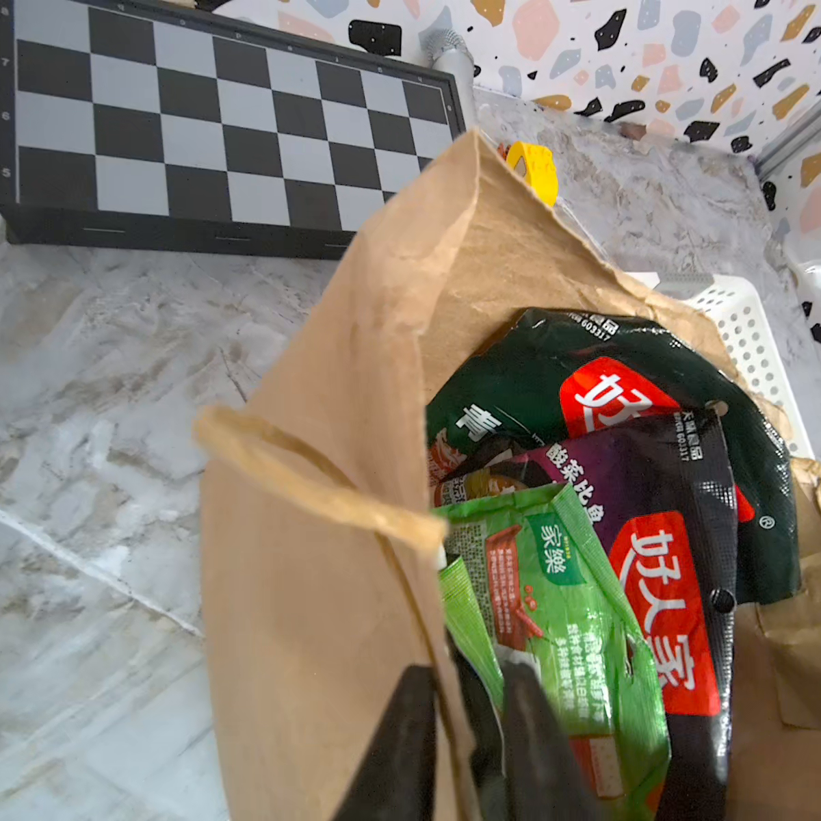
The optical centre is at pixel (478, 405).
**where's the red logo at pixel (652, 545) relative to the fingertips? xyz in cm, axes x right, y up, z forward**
(7.8, 0.1, 10.6)

